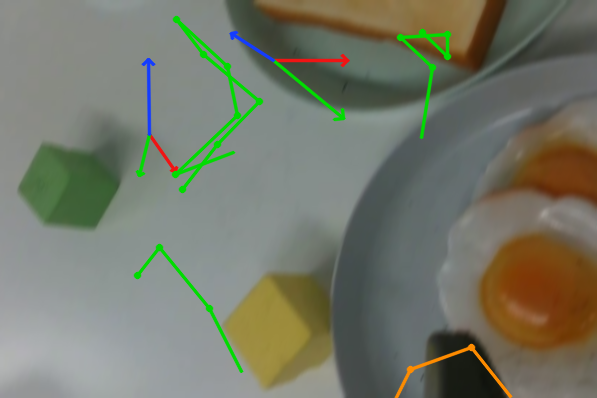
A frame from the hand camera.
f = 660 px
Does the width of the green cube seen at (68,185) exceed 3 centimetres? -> Yes
